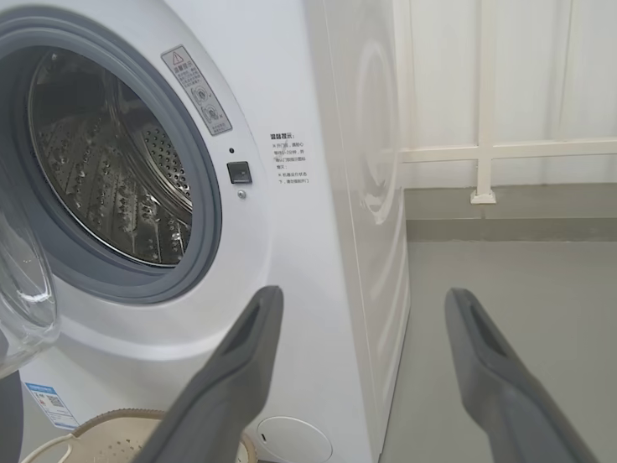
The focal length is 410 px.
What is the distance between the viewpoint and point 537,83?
111.2 centimetres

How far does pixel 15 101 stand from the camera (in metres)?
0.546

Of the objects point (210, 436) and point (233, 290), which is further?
point (233, 290)

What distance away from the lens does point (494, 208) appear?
118.6 cm

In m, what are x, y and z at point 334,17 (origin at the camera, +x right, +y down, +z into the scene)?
(0.023, -0.190, 0.379)

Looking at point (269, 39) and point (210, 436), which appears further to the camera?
point (269, 39)

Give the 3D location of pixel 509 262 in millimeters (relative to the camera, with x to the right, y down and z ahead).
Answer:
(526, 79, 1034)

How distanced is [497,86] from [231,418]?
1285 millimetres

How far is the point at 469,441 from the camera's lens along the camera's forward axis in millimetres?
593

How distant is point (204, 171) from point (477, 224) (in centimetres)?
92.5

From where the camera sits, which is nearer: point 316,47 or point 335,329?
point 316,47

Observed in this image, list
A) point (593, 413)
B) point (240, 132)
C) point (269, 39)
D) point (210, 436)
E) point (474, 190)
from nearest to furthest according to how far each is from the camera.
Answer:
1. point (210, 436)
2. point (269, 39)
3. point (240, 132)
4. point (593, 413)
5. point (474, 190)

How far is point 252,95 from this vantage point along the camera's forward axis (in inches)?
14.34

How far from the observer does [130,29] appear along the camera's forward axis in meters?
0.397

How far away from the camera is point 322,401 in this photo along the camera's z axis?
50.5cm

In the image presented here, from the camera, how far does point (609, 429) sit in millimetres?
558

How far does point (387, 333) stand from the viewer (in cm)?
63.4

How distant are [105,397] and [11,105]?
428mm

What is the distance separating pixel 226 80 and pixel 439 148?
100.1 cm

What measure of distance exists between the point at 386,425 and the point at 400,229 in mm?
347

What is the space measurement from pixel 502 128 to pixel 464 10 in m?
0.335

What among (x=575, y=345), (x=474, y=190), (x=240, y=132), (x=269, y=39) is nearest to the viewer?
(x=269, y=39)

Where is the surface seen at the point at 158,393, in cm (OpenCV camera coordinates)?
(-21.9, 23.6, 60.2)
